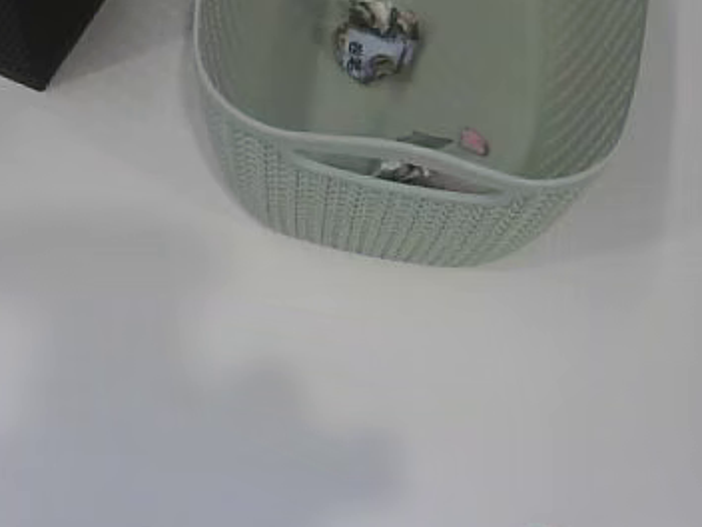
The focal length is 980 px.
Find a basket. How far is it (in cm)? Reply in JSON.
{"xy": [529, 4], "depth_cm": 45.3}
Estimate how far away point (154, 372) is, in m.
0.37
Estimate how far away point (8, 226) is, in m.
0.39
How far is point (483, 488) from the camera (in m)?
0.37
